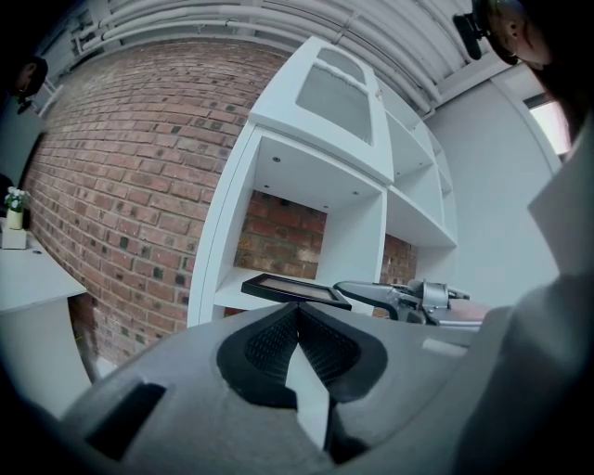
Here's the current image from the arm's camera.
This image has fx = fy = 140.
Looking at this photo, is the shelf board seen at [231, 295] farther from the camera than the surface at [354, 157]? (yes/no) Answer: No
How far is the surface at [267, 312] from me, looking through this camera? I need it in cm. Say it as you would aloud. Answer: Nine centimetres
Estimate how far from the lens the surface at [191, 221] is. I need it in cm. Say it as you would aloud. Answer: Forty centimetres
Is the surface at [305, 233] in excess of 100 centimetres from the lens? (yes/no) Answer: No
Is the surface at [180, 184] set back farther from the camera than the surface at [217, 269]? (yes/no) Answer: Yes
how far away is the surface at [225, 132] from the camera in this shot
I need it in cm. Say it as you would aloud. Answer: Forty-four centimetres
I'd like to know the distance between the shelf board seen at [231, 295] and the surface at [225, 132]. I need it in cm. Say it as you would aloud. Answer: Sixty centimetres
